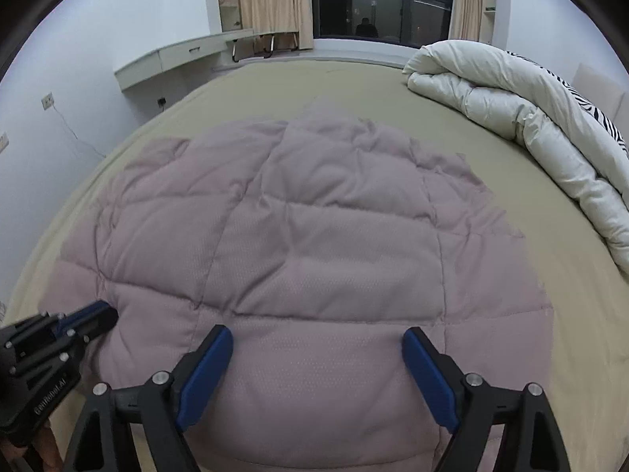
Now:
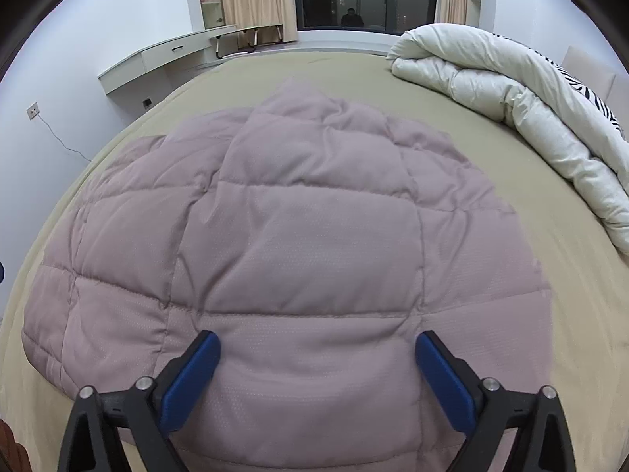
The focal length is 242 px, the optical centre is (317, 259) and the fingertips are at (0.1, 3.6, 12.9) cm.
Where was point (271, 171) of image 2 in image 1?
[309, 192]
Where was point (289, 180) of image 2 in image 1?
[325, 201]
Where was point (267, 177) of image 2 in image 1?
[305, 197]
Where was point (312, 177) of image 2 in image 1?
[345, 200]
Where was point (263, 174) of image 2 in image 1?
[302, 194]
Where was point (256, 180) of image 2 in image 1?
[295, 198]
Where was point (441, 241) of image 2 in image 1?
[457, 262]
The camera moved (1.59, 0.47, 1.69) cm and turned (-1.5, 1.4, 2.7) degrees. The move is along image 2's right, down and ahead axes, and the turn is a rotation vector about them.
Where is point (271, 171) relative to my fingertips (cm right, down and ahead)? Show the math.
In image 1: (309, 192)
Lens distortion: too large to triangulate
Depth by eye ~ 14.1 cm
Right of the camera ~ -2.9 cm
Down from the camera ~ -5.5 cm
Offset = (right, down, depth) - fingertips = (-2.9, -5.5, 14.1) - (0.1, 3.6, 12.9) = (-3.0, -9.1, 1.2) cm
If I closed now, would that point be between the fingertips? no
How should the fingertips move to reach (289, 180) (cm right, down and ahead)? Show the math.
In image 1: (325, 201)
Lens distortion: small
Without the rotation = (325, 201) rotated by (1.5, -1.4, -2.7) degrees = (316, 194)
Parallax in x = 316 - 289 = 27 px
Pixels from centre = 316 - 317 = -1 px
Depth = (focal length * move right - pixels from centre * move ahead) / parallax = (242 * 1.59 - (-1) * 1.69) / 27 = (384.78 - (-1.69)) / 27 = 386.47 / 27 = 14.3 cm
Right of the camera ~ -1.8 cm
Down from the camera ~ -4.9 cm
Offset = (right, down, depth) - fingertips = (-1.8, -4.9, 14.3) - (0.1, 3.6, 12.9) = (-1.9, -8.5, 1.4) cm
If I closed now, would that point be between the fingertips? no
